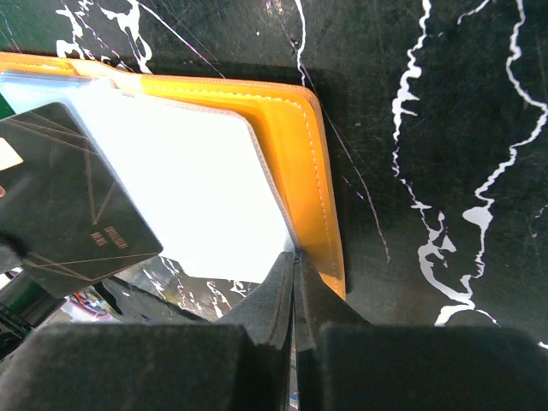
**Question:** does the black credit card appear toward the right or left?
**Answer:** left

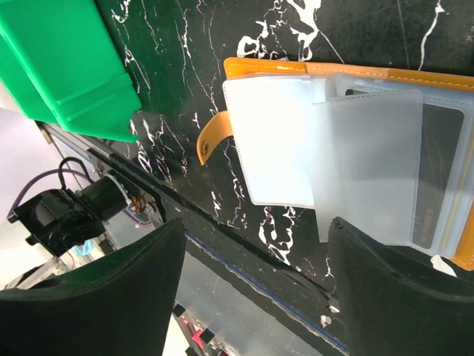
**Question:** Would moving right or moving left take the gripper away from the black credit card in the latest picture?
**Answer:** left

